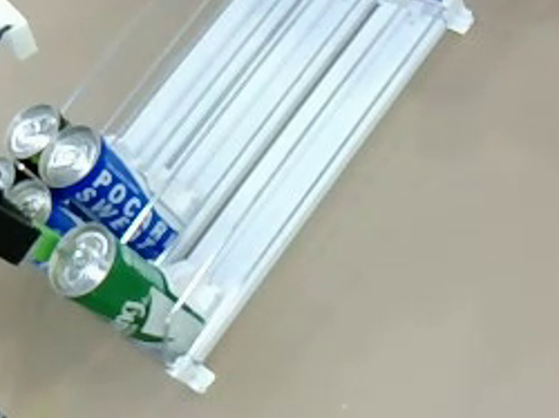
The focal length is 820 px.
<question>Can you tell whether the green can at (97, 271) is broader than 0.03 m? (yes/no)</question>
<answer>yes</answer>
<question>Estimate how far from the lens the green can at (97, 271) is. Tell me briefly.</question>
<answer>Roughly 0.510 m.</answer>
<question>What is the depth value of the rack at (264, 92)? Tell me briefly.</question>
<answer>0.696 m, roughly.</answer>
